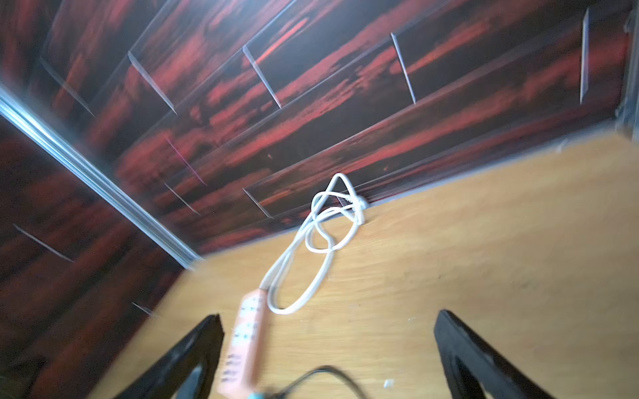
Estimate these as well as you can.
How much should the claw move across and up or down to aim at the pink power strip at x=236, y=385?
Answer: 5.2 inches to the left / 11.5 inches down.
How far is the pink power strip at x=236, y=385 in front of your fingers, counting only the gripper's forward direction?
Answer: 4.6 inches.
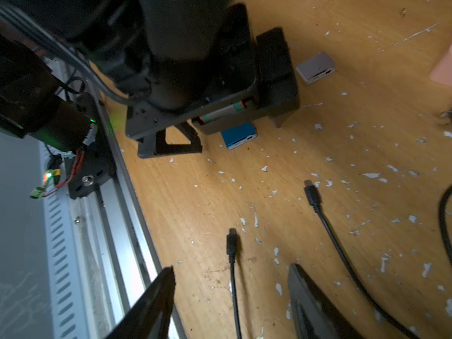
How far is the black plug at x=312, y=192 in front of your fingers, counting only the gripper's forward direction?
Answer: 3.9 inches.
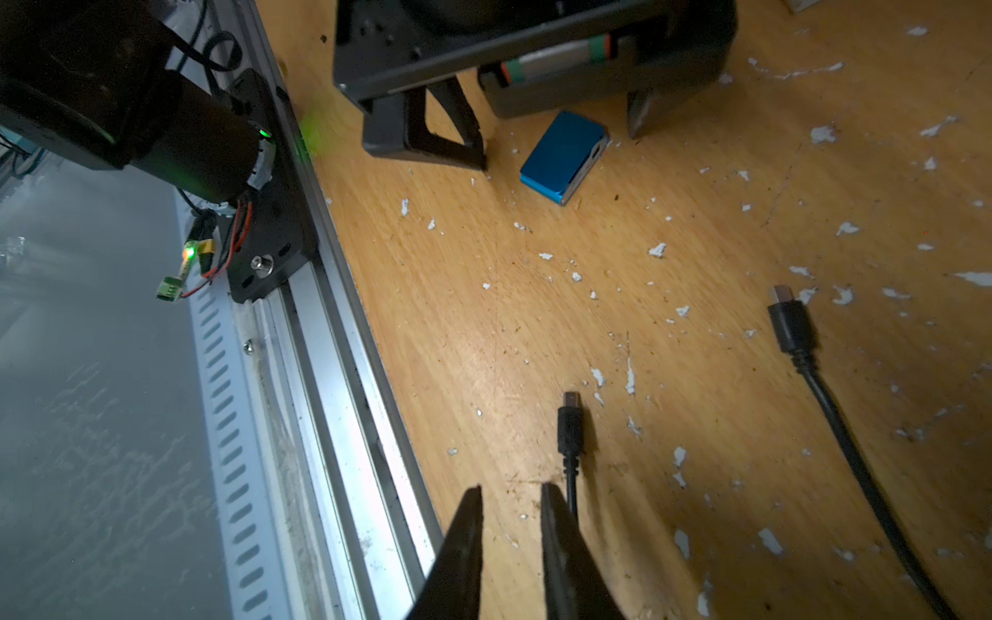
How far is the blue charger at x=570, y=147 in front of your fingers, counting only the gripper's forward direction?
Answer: 5.3 inches.
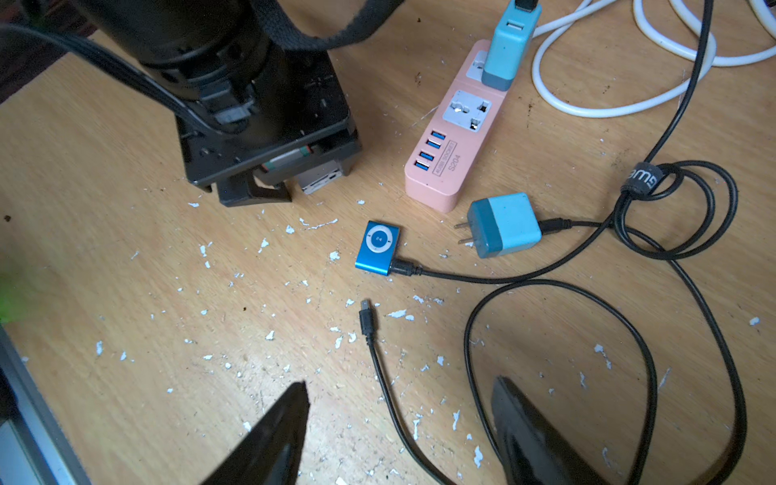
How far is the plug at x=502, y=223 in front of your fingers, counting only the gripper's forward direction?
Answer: 5.1 inches.
